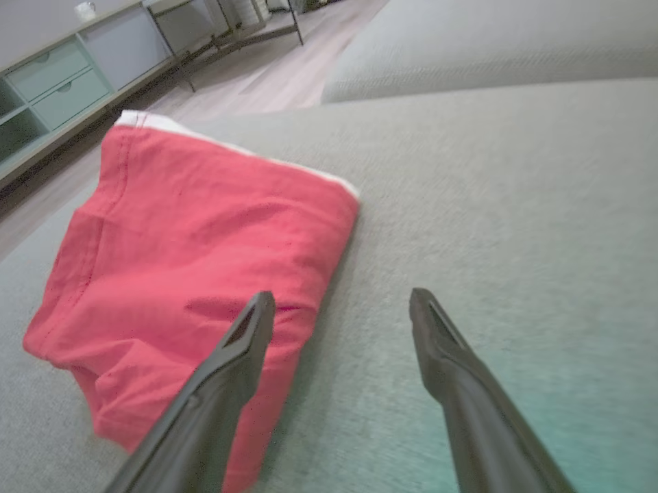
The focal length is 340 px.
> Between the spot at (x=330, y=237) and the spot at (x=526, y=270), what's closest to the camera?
the spot at (x=526, y=270)
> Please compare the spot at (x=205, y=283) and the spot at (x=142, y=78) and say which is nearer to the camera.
the spot at (x=205, y=283)
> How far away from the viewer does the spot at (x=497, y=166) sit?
20cm
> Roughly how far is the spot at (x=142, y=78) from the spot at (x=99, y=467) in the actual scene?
247cm
